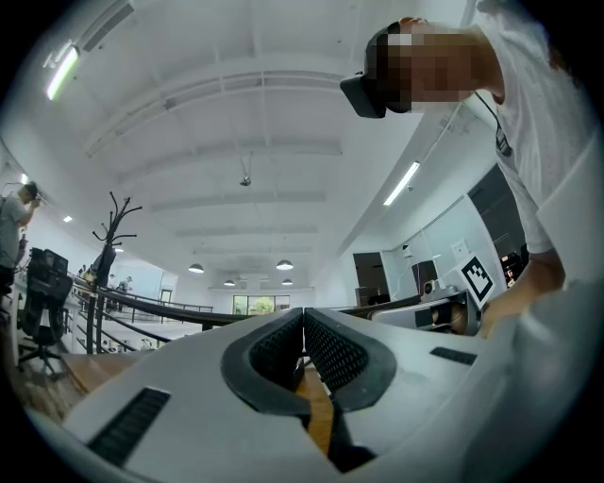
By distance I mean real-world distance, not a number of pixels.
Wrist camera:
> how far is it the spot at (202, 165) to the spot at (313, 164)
2.61 m
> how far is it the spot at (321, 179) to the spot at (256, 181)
1.68 m
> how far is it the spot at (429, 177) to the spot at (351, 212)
2.34 m
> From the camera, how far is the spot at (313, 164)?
3.08 m
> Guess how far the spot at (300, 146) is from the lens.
2.65 m
